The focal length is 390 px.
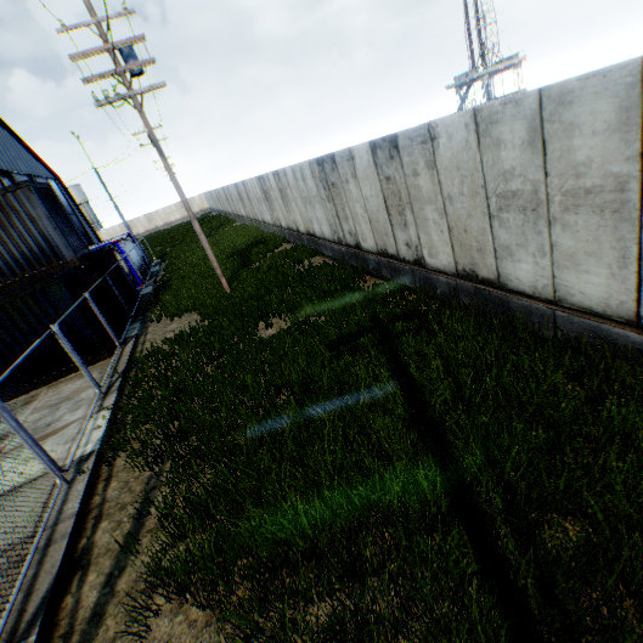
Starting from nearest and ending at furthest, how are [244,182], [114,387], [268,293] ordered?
[114,387]
[268,293]
[244,182]

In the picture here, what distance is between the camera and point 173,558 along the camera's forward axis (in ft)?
15.7

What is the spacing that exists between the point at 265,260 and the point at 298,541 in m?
15.4

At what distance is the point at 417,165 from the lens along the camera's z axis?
7805mm

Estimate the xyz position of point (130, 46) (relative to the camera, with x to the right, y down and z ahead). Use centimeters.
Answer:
(-613, -881, 1345)

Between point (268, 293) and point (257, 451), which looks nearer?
point (257, 451)

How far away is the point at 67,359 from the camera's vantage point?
13326 millimetres

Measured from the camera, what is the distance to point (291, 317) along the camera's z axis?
37.1 ft

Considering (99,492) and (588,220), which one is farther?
(99,492)

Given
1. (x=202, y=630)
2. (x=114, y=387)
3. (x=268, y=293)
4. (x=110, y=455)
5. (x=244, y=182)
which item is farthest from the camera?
(x=244, y=182)

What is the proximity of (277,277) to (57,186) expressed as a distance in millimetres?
51005

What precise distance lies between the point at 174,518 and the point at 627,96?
713cm

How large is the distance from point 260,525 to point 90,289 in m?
12.4

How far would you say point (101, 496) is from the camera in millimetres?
6941

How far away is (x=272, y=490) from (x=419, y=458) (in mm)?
1923

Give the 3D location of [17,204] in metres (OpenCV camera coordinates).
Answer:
(-10.25, -3.89, 13.93)

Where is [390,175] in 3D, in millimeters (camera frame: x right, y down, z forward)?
(1574, -3258, 8927)

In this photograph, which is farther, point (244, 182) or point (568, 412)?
point (244, 182)

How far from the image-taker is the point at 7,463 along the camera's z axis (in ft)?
29.5

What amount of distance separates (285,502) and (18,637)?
11.4 feet

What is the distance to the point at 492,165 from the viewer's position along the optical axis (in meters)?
5.96

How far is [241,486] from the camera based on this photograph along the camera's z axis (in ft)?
17.4

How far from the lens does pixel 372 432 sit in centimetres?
528
